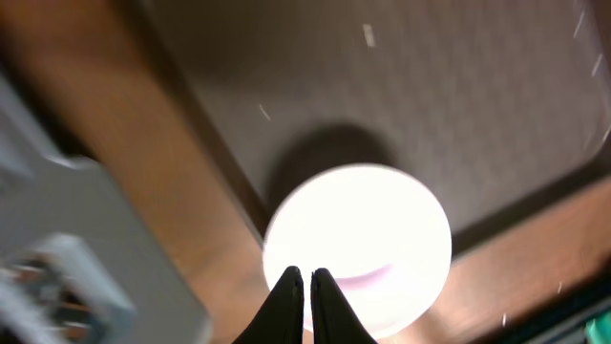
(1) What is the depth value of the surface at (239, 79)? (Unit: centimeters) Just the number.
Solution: 21.1
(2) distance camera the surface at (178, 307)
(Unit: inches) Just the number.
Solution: 8.9
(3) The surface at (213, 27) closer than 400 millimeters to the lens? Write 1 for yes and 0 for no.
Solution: 1
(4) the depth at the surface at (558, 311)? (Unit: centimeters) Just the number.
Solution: 27.7
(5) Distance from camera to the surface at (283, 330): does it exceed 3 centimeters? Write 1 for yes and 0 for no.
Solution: 1
